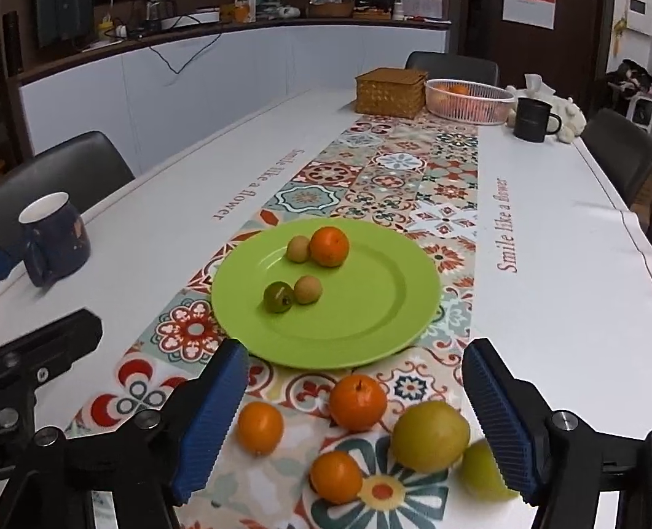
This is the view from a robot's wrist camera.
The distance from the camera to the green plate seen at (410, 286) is 36.0 cm.
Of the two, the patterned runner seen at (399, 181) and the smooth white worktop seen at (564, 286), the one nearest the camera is the smooth white worktop.
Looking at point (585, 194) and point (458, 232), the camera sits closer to point (458, 232).
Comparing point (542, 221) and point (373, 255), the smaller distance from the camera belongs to point (373, 255).
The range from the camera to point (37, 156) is 51.2 cm.
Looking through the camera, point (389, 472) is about 22.9 cm away.
